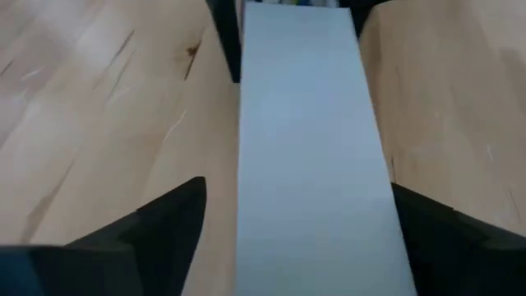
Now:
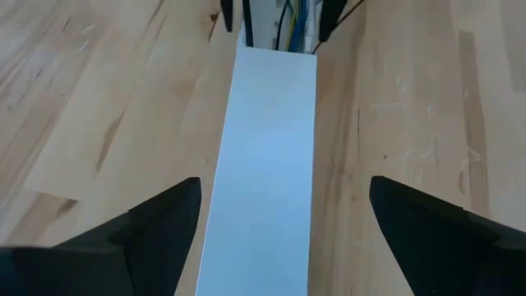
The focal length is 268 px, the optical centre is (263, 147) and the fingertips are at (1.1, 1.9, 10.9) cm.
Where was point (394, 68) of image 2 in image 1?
[427, 101]
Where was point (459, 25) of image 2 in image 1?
[498, 43]
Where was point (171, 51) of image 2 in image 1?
[136, 94]
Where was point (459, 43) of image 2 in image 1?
[504, 63]
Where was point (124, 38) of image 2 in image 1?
[77, 81]
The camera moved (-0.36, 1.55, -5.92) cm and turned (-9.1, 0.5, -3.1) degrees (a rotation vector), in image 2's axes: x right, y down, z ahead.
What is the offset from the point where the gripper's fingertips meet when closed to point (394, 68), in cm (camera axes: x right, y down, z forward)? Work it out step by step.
Same point in image 1: (427, 101)
Lens distortion: small
Corrected for the turn = (427, 101) rotated by (9.1, -0.5, 3.1) degrees = (434, 65)
Parallax in x = 434 - 394 = 40 px
Pixels from centre = 434 - 263 = 171 px
Depth = (focal length × move right - pixels from centre × move ahead) / parallax = (268 × (-0.36) - 171 × (-5.92)) / 40 = (-96.48 - (-1012.32)) / 40 = 915.84 / 40 = 22.9 cm
Right of the camera = (x - centre x) × depth / focal length = (394 - 263) × 22.9 / 268 = 11.2 cm
Down from the camera = (y - centre y) × depth / focal length = (68 - 147) × 22.9 / 268 = -6.8 cm
From the fingertips = (right, down, depth) - fingertips = (11.2, -6.8, 22.9) - (1.1, 1.9, 10.9) = (10.1, -8.7, 12.0) cm
Between the fingers? no
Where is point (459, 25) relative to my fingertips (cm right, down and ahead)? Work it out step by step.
Same point in image 1: (498, 43)
Lens distortion: small
Corrected for the turn = (498, 43) rotated by (9.1, -0.5, 3.1) degrees = (518, 6)
Parallax in x = 518 - 459 = 59 px
Pixels from centre = 518 - 263 = 255 px
Depth = (focal length × move right - pixels from centre × move ahead) / parallax = (268 × (-0.36) - 255 × (-5.92)) / 59 = (-96.48 - (-1509.6)) / 59 = 1413.12 / 59 = 24.0 cm
Right of the camera ≈ 17.9 cm
Down from the camera ≈ -11.0 cm
From the fingertips = (right, down, depth) - fingertips = (17.9, -11.0, 24.0) - (1.1, 1.9, 10.9) = (16.8, -12.9, 13.1) cm
Between the fingers? no
